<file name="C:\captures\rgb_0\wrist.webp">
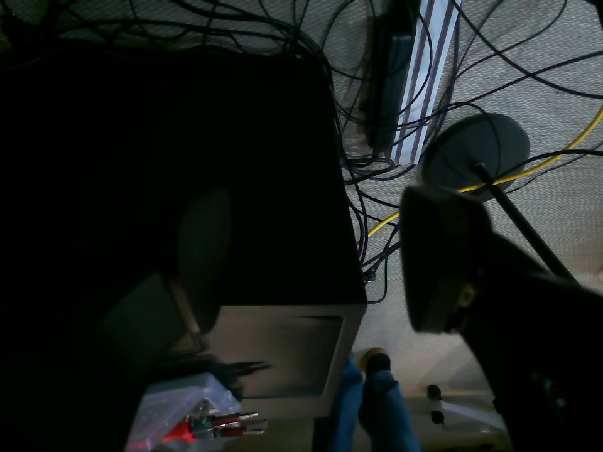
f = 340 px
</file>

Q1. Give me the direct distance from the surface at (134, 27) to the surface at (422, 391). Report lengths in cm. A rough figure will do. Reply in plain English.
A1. About 173 cm apart.

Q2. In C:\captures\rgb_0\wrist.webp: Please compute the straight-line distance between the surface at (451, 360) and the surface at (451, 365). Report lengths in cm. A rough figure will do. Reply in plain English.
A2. I'd say 5 cm.

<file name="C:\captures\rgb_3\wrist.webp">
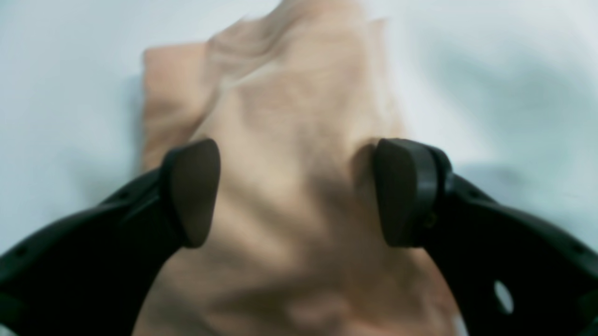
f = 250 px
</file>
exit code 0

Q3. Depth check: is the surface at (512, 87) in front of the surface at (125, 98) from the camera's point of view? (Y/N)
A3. Y.

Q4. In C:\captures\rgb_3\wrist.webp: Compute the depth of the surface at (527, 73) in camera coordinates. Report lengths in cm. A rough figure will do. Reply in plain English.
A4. That's 15 cm.

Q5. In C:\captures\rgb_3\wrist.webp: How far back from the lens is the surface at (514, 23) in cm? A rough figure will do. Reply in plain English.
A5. It's roughly 16 cm from the lens.

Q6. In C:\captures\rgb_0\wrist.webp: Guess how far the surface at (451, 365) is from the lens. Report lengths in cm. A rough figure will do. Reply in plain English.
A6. Depth: 143 cm.

